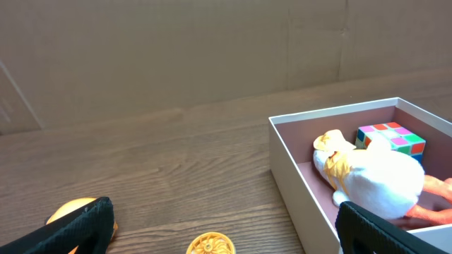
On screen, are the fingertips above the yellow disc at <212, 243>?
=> Yes.
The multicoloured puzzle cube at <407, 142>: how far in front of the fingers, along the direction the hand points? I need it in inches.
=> Around 7.0 in forward.
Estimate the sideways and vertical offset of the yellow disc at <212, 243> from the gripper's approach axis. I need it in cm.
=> Go 1.4 cm to the left and 14.1 cm down.
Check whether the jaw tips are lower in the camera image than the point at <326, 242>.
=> No.
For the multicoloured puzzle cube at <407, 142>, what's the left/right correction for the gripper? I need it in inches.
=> Maybe 8.9 in to the right.
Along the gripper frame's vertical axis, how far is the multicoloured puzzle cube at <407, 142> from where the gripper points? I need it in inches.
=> Move the gripper 2.7 in down.
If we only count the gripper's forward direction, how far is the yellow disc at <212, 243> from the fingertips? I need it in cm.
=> About 9.1 cm along the axis.
